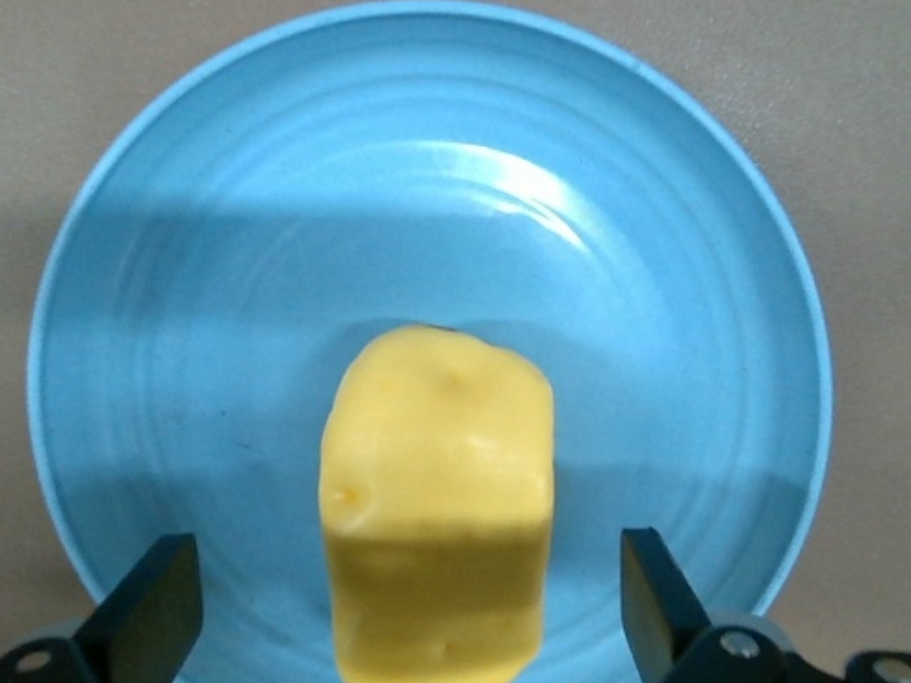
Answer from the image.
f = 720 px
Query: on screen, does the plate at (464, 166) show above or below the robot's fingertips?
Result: above
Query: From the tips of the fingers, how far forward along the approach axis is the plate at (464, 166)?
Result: about 3.5 cm
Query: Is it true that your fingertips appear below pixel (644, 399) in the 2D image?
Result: yes
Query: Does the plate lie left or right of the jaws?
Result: right
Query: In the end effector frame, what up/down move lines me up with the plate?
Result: 8.9 cm up
